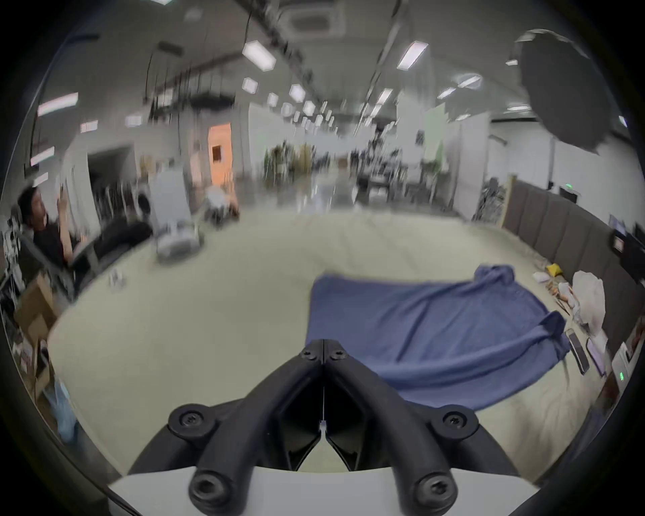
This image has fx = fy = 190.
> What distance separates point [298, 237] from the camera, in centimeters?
around 63.1 cm
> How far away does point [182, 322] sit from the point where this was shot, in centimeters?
around 28.8 cm
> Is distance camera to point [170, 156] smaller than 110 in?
no
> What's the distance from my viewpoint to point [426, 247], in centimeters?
around 57.9 cm
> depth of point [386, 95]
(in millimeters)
around 4821 mm
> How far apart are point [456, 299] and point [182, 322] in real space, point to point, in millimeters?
around 574 mm
